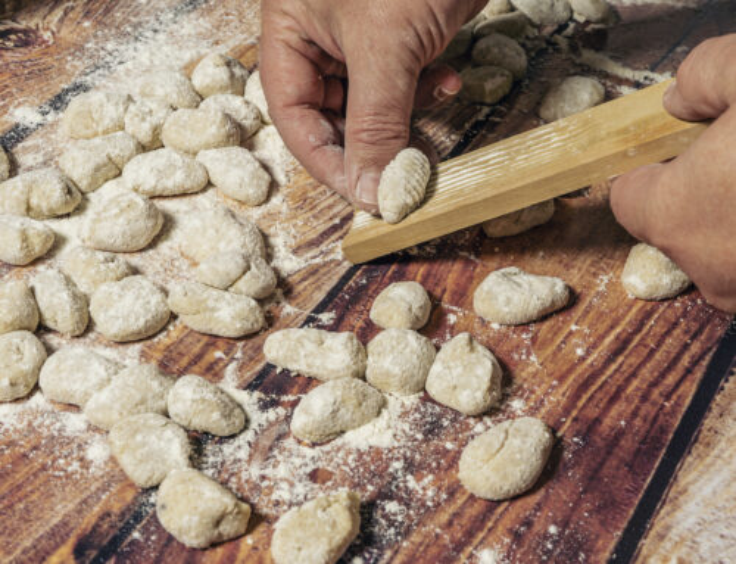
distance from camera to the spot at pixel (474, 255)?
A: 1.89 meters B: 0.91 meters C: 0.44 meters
C
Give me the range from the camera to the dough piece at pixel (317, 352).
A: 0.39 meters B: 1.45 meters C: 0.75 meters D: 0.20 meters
A
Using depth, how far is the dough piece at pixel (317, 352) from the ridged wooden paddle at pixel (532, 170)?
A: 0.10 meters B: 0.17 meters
A
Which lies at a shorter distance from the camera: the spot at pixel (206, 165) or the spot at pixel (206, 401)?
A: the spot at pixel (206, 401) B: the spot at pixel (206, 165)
A
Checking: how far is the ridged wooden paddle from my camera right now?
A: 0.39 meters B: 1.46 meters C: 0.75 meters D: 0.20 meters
A
